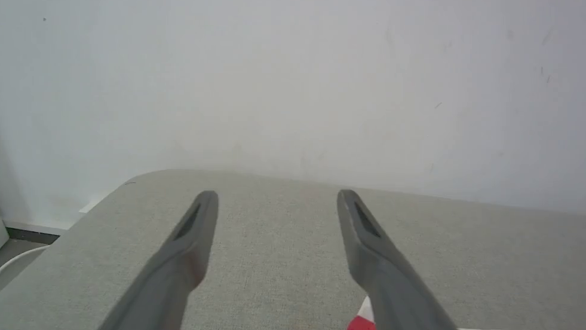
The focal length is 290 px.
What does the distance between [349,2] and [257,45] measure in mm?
173

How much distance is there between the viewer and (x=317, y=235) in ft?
1.127

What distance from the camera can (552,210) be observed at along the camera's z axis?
2.072ft

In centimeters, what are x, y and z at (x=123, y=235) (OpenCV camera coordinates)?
(-19.4, 8.1, 33.5)

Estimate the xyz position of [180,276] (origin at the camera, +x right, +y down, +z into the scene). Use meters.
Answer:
(-0.028, 0.028, 0.073)

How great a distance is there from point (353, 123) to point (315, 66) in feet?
0.437

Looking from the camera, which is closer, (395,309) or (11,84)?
(395,309)

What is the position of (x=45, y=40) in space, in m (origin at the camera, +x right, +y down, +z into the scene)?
(-0.492, -0.246, 0.552)

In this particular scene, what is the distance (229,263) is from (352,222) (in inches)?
9.37

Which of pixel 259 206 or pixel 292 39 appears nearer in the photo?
pixel 259 206

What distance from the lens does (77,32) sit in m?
0.541

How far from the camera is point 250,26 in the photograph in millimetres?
513

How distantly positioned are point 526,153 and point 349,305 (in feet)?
1.786

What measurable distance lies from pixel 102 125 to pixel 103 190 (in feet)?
0.587

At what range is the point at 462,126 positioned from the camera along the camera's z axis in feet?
1.848

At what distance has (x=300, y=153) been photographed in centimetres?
62.0

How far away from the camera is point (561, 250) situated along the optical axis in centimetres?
35.4

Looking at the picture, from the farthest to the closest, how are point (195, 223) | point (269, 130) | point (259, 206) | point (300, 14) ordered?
point (269, 130)
point (300, 14)
point (259, 206)
point (195, 223)

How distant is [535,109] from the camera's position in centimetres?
53.6

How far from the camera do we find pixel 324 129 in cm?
59.1

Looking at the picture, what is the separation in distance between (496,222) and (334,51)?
367 mm

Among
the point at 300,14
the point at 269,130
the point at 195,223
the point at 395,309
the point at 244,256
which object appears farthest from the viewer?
the point at 269,130

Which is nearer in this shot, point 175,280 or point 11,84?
point 175,280
